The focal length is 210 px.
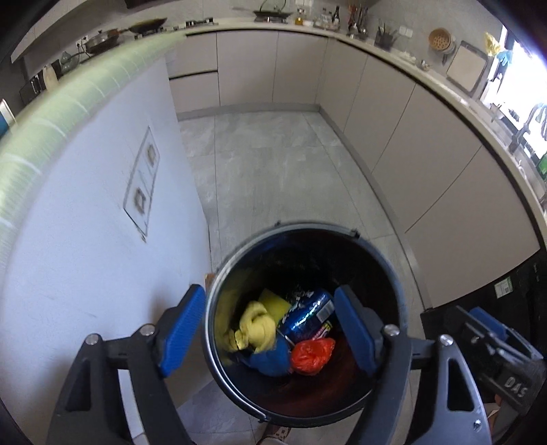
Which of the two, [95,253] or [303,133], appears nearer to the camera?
[95,253]

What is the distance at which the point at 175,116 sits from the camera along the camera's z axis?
1.602 ft

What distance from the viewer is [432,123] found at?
60.7 cm

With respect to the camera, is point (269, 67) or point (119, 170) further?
point (269, 67)

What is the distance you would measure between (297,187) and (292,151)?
0.343 m

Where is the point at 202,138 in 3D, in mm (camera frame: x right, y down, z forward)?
(-481, -699, 1380)

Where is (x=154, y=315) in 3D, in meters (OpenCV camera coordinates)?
(-0.168, 0.121, 0.261)

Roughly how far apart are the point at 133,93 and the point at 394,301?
483 millimetres

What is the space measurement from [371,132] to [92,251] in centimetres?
137.6

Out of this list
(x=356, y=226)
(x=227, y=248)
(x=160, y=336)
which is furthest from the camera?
(x=356, y=226)

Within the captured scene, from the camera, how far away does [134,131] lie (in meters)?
0.248

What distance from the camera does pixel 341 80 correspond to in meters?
1.145

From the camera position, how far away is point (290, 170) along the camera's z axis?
1.254m

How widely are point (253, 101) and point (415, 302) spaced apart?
72.48 inches

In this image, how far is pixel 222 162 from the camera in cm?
126.0

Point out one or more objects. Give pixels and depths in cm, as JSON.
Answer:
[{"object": "black round trash bin", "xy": [390, 276], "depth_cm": 23.0}, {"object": "blue cloth", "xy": [270, 358], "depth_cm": 29.8}, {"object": "yellow cloth", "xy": [255, 325], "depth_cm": 31.7}, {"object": "yellow sponge", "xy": [274, 303], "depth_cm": 37.4}, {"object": "red plastic bag", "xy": [312, 356], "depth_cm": 29.6}, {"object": "grey floor", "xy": [274, 164], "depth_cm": 127.1}]

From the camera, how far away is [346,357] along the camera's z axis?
270mm

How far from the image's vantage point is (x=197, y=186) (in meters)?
1.148
